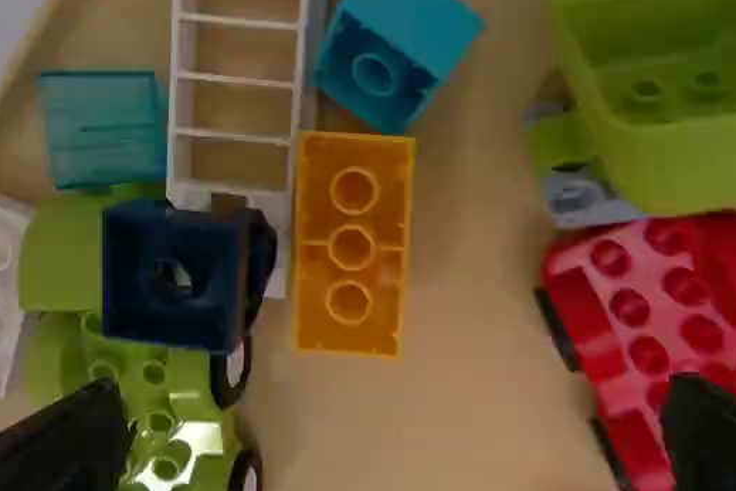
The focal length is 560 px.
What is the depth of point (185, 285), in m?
0.139
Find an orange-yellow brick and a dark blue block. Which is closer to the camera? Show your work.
Orange-yellow brick: at (352, 312), depth: about 16.1 cm
Dark blue block: at (169, 321), depth: about 14.0 cm
Compare the depths: 14.0 < 16.1
Closer: dark blue block
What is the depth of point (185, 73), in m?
0.162
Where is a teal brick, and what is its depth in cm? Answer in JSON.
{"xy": [416, 16], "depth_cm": 14.5}
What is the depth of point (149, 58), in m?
0.174
